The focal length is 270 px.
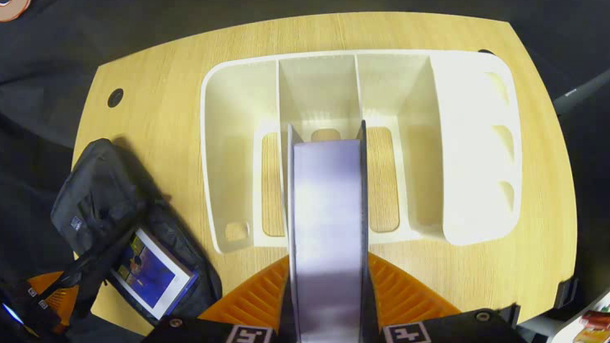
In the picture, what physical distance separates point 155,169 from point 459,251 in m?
0.561

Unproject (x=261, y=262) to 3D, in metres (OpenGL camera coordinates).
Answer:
(-0.071, -0.165, -0.393)

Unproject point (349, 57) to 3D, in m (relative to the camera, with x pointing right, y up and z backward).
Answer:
(0.045, 0.130, -0.242)

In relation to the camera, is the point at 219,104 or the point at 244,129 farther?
the point at 244,129

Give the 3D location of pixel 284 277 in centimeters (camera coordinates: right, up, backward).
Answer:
(-1.0, -5.8, -11.8)

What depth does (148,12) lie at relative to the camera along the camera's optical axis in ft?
1.148

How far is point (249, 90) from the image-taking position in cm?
31.2

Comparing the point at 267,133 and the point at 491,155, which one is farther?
the point at 267,133

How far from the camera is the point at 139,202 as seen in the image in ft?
1.258

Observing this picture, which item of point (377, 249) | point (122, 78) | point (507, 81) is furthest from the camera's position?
point (122, 78)

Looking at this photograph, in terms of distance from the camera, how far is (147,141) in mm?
469

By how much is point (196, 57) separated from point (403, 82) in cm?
44.1

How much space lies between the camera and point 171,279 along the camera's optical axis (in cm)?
36.9

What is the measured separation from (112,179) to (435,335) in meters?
0.519

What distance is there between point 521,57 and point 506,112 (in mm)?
372

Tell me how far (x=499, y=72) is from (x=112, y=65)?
85.7cm

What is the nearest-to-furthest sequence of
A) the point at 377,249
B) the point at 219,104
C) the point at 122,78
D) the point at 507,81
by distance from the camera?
1. the point at 507,81
2. the point at 219,104
3. the point at 377,249
4. the point at 122,78

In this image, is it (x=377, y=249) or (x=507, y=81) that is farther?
(x=377, y=249)

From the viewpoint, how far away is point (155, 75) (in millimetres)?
499

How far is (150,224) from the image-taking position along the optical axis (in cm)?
40.2

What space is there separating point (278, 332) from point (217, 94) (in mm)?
286

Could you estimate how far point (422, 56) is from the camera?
22.8 centimetres

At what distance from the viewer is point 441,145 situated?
0.231 metres
